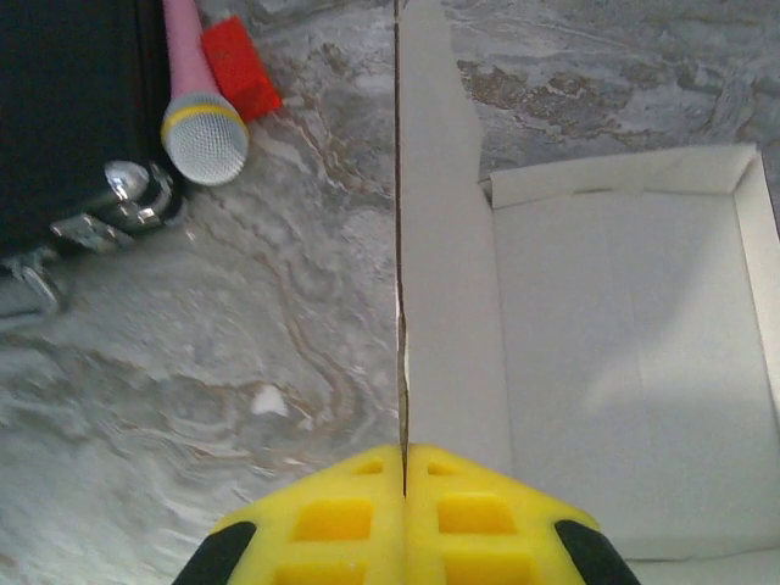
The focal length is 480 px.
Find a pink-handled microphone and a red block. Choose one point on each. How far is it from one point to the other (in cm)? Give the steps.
Pink-handled microphone: at (201, 122), depth ≈ 28.3 cm
Red block: at (240, 68), depth ≈ 31.1 cm
Difference across the image ≈ 4.7 cm
Depth difference = 31.1 − 28.3 = 2.8 cm
Distance = √(difference across the image² + depth difference²) = √(4.7² + 2.8²) = 5.5 cm
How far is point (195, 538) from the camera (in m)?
0.273
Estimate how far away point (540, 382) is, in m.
0.255
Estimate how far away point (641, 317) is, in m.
0.254
